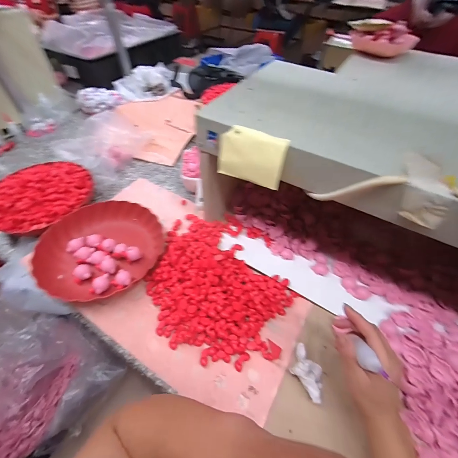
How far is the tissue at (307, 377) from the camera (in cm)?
37.3
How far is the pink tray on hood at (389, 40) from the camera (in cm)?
56.9
